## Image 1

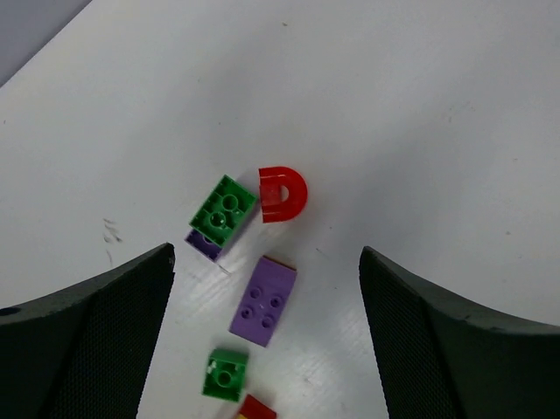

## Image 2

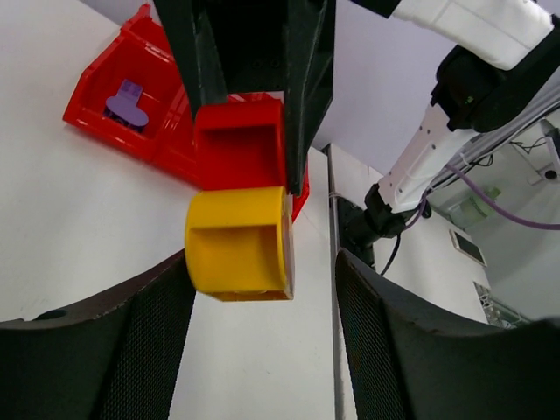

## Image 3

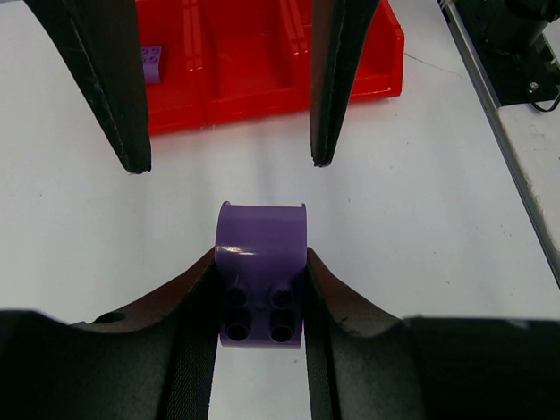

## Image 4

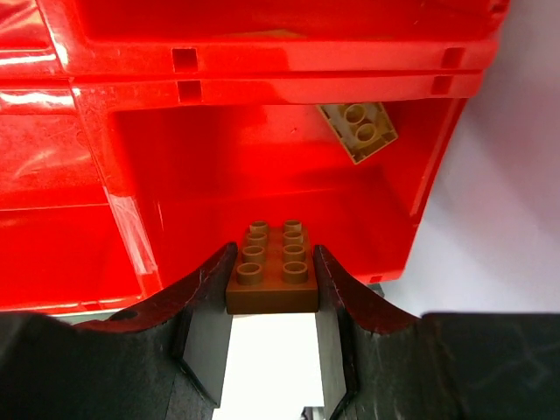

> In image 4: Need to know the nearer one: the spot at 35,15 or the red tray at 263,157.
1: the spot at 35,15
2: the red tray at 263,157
1
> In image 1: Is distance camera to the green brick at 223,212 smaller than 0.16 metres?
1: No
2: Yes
1
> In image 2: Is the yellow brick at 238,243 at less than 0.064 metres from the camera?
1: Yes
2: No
2
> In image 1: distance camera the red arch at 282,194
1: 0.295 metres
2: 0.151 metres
1
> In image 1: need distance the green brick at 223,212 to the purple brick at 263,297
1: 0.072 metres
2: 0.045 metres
1
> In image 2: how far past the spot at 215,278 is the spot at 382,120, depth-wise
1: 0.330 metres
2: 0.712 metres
2
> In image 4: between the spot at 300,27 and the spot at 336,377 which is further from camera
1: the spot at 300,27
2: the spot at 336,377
1
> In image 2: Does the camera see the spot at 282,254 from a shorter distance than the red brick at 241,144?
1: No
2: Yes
2
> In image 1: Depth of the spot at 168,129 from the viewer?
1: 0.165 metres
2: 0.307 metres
2
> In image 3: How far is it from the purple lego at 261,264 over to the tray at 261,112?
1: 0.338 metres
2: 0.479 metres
1
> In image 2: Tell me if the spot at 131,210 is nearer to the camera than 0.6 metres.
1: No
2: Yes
2
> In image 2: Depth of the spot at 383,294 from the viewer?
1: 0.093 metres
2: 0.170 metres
1
